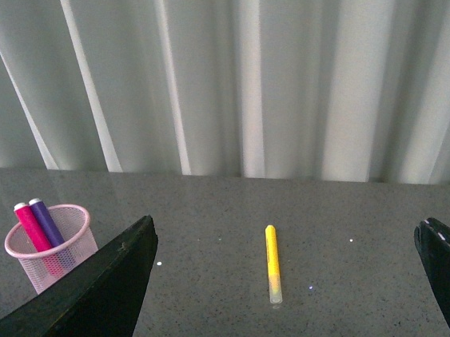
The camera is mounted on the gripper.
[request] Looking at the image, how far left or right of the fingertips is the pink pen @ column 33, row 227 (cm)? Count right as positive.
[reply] -27.7
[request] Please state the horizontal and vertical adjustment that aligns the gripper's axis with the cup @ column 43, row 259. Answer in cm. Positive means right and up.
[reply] [-24.4, -20.7]
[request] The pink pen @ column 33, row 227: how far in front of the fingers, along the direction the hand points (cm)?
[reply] 21.0
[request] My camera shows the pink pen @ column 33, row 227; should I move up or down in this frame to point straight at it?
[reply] down
